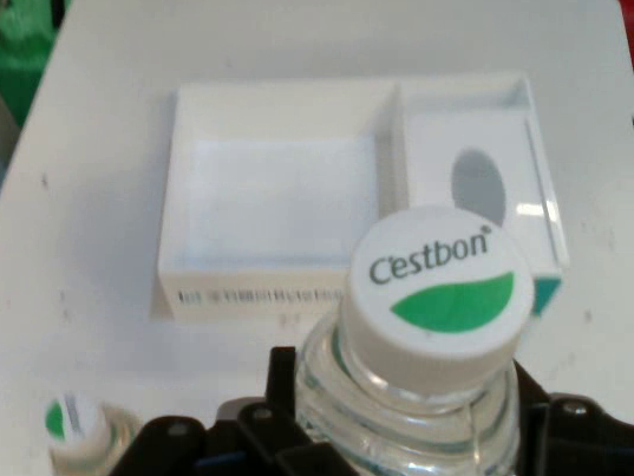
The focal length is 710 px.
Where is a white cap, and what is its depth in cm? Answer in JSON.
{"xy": [76, 423], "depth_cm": 36.2}
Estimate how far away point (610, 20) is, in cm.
74.4
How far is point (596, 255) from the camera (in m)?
0.604
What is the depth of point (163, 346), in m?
0.592
